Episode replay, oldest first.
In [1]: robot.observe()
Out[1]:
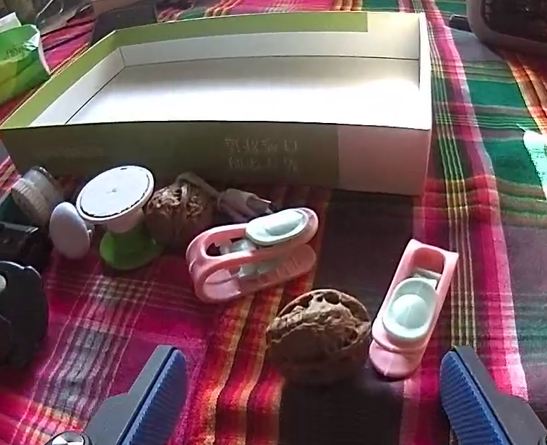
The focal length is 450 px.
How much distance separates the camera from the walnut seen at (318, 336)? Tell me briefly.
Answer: Its depth is about 12.0 centimetres.
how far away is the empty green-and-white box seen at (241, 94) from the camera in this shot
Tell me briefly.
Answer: 27.5 centimetres, roughly.
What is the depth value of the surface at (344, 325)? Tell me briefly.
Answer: 12.1 centimetres from the camera.
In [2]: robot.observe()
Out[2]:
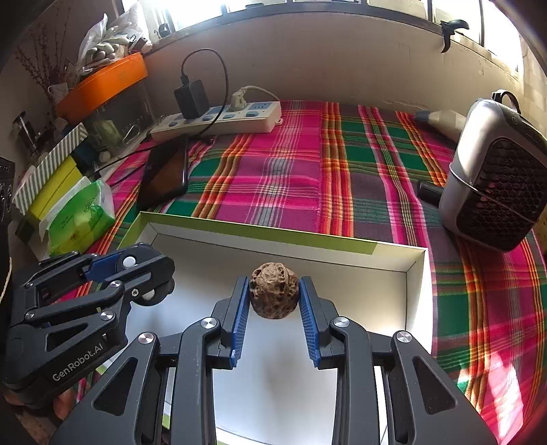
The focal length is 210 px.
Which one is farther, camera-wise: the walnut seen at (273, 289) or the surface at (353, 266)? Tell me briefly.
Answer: The surface at (353, 266) is further.
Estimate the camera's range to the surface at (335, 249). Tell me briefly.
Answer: Roughly 13.8 centimetres from the viewpoint.
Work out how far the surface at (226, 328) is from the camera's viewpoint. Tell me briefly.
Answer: About 7.6 centimetres.
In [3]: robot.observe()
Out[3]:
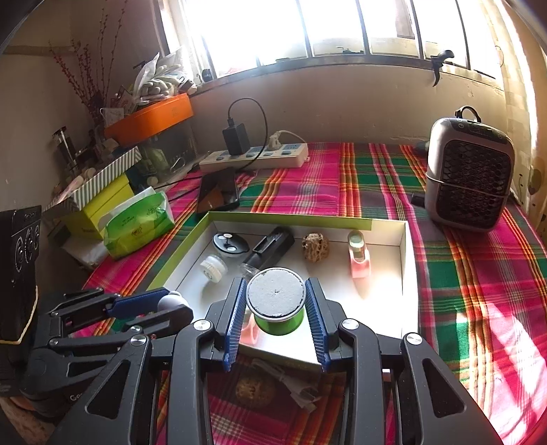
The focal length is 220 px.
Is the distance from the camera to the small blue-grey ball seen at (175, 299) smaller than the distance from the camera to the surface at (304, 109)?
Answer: yes
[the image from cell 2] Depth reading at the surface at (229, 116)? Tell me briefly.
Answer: The depth is 29.2 centimetres.
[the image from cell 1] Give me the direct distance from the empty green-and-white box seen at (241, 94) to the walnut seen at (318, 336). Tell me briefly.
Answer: Around 19.5 centimetres, point to point.
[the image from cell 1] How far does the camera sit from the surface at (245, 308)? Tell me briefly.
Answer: 16.0 centimetres from the camera.
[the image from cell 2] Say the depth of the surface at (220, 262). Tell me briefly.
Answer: It's 16.8 centimetres away.
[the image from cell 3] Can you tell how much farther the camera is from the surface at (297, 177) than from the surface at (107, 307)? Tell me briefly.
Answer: The surface at (297, 177) is 25.0 centimetres farther back.
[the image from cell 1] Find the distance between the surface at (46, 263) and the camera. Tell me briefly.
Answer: Maybe 19.0 centimetres.
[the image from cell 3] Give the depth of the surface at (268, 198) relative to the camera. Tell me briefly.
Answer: It's 33.7 centimetres away.
